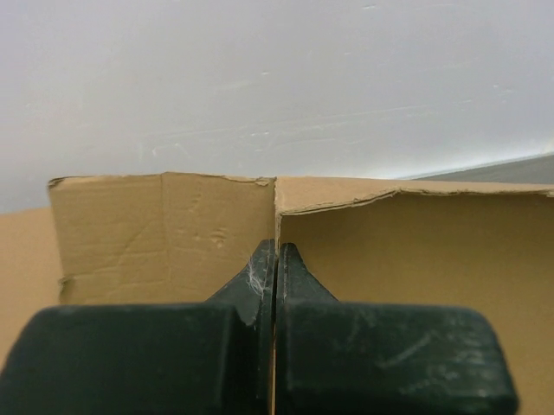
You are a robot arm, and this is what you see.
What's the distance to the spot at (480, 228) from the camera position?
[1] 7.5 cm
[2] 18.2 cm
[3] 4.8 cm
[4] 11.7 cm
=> [2] 18.2 cm
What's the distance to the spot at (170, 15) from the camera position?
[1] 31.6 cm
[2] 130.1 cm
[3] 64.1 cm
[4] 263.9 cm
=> [1] 31.6 cm
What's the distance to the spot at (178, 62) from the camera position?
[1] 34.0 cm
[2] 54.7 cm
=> [1] 34.0 cm
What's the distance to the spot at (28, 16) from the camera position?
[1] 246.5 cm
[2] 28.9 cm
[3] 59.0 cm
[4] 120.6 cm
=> [2] 28.9 cm
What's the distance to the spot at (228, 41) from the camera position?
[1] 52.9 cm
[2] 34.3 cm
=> [2] 34.3 cm
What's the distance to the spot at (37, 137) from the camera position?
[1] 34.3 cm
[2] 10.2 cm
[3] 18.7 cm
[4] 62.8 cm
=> [1] 34.3 cm
